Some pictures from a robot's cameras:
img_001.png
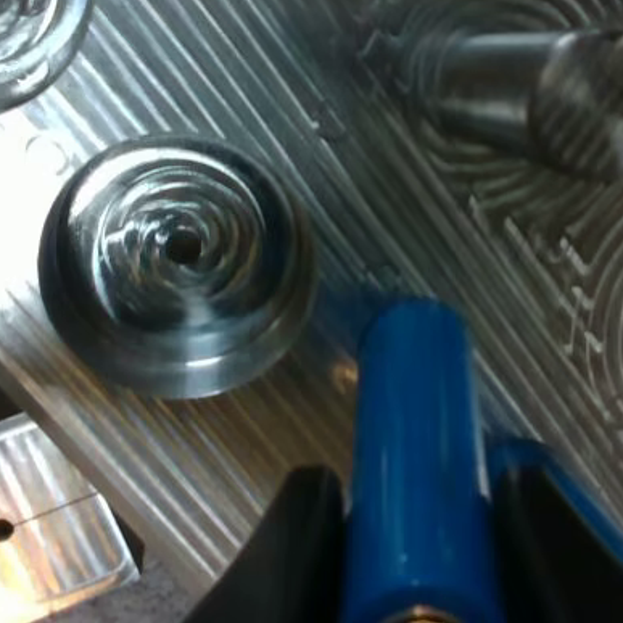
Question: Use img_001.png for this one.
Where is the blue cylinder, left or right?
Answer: Right.

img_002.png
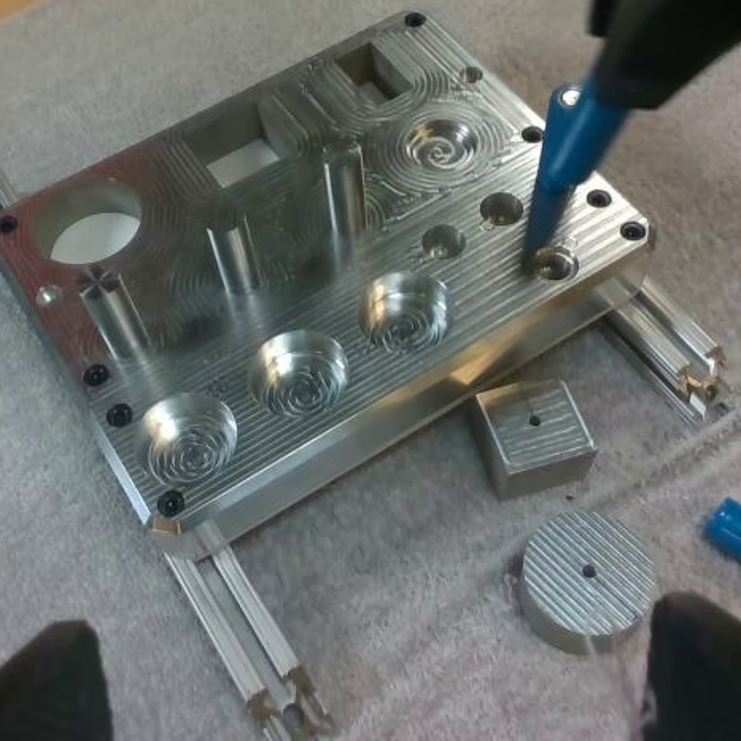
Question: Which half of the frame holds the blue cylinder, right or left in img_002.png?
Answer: Right.

